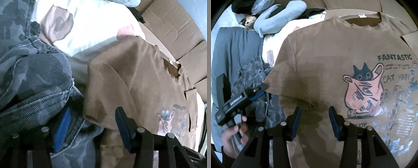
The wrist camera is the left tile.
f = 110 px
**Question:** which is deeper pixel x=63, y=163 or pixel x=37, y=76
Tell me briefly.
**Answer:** As for pixel x=63, y=163 and pixel x=37, y=76, the farther away is pixel x=63, y=163.

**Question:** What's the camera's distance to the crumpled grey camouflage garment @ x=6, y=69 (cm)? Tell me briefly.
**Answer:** In this image, the depth of the crumpled grey camouflage garment @ x=6, y=69 is roughly 7.0 centimeters.

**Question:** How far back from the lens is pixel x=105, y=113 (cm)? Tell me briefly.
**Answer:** Pixel x=105, y=113 appears at a camera distance of 13.3 centimeters.

